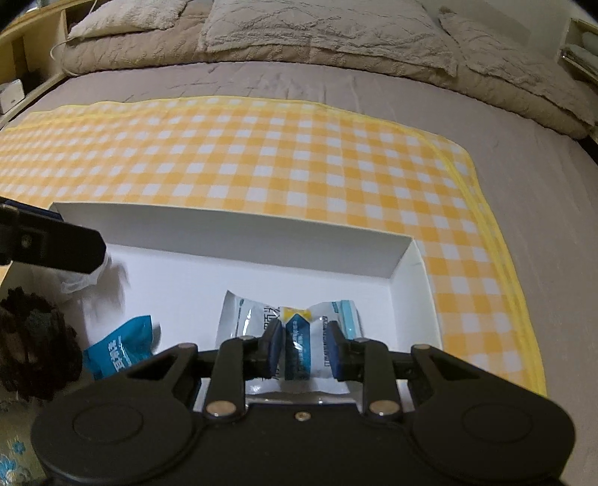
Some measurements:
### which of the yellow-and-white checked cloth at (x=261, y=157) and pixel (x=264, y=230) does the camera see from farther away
the yellow-and-white checked cloth at (x=261, y=157)

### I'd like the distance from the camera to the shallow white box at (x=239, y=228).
0.190 metres

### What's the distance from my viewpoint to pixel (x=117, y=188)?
0.252 metres

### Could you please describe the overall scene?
A white box containing small packets rests on a yellow-and-white checked cloth spread over a bed with beige bedding. A black gripper extends into view from the bottom of the image, with its fingers in front of one of the packets. Pillows are visible at the far end of the bed, and a dark brown object is at the left edge.

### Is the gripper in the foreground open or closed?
It is open.

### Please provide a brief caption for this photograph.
A black gripper reaches towards a small packet in a white box placed on a bed.

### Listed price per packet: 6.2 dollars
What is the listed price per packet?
6.2 dollars

